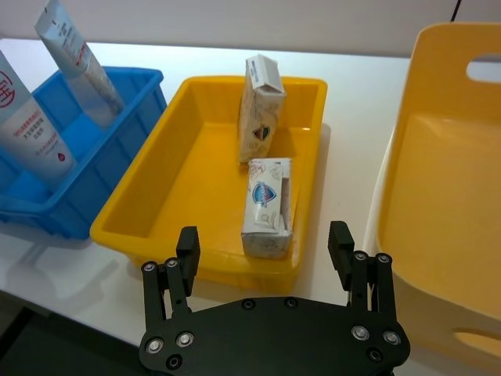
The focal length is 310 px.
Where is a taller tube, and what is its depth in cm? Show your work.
Location: (75, 66)
Edges: (62, 74), (93, 54)
Size in pixels = √((93 − 62)² + (74 − 54)²) = 37 px
Real size ≈ 4.3 cm
Depth = focal length × real size / size in pixels = 310 × 4.3 / 37 = 36.0 cm
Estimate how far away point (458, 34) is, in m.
0.313
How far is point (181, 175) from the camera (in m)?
0.381
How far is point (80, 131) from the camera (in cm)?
45.8
